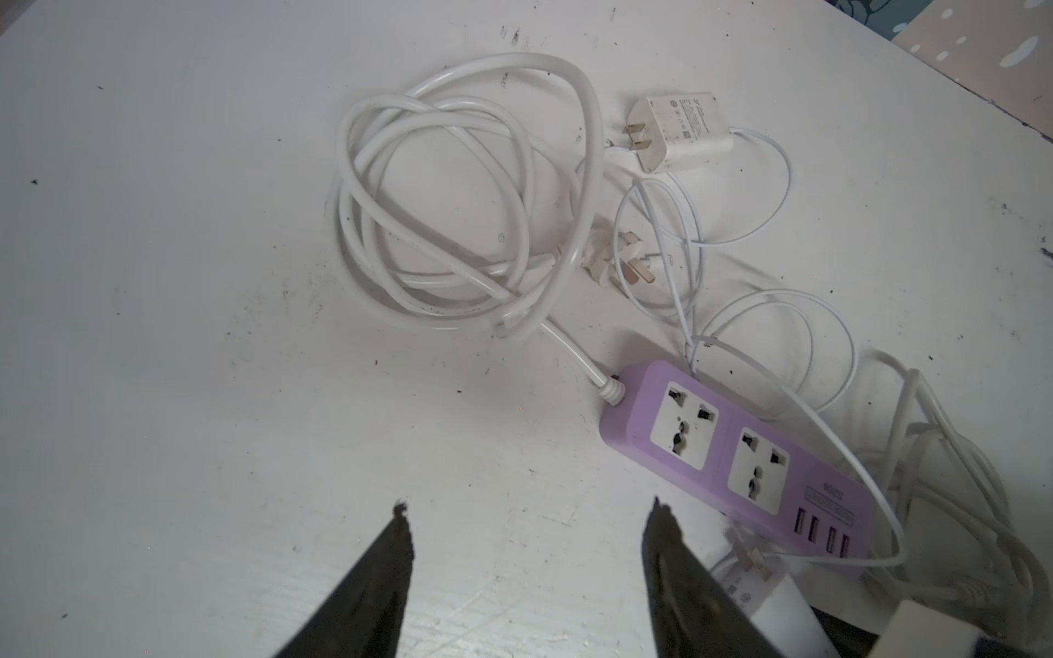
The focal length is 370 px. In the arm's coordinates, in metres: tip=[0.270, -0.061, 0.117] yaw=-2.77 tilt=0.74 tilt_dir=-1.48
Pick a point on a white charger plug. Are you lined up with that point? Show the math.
White charger plug: at (678, 129)
Spot straight below the gripper: (470, 474)
Error right in the image ≈ 0.128 m
Error up in the image ≈ 0.200 m
Image right, in the arm's axes = (cos(yaw), sin(yaw)) = (cos(-2.77), sin(-2.77)) = (-0.932, -0.363)
Image up, in the arm's axes = (-sin(yaw), cos(yaw)) = (0.363, -0.932)
Move = error right · image right + error up · image up = 0.128 · (-0.932, -0.363) + 0.200 · (0.363, -0.932) = (-0.047, -0.233) m
New position = tip + move = (0.270, -0.061) + (-0.047, -0.233) = (0.223, -0.294) m
Distance to move = √((-0.047)² + (-0.233)²) = 0.238 m
Lined up (within 0.02 m)? 0.238 ≥ 0.02, so no
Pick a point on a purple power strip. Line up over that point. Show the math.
Purple power strip: at (678, 428)
Spot straight below the gripper: (470, 474)
Error right in the image ≈ 0.107 m
Error up in the image ≈ 0.021 m
Image right, in the arm's axes = (cos(yaw), sin(yaw)) = (cos(-2.77), sin(-2.77)) = (-0.932, -0.363)
Image up, in the arm's axes = (-sin(yaw), cos(yaw)) = (0.363, -0.932)
Move = error right · image right + error up · image up = 0.107 · (-0.932, -0.363) + 0.021 · (0.363, -0.932) = (-0.092, -0.058) m
New position = tip + move = (0.270, -0.061) + (-0.092, -0.058) = (0.178, -0.119) m
Distance to move = √((-0.092)² + (-0.058)²) = 0.109 m
Already lined up (within 0.02 m)? 0.109 ≥ 0.02, so no
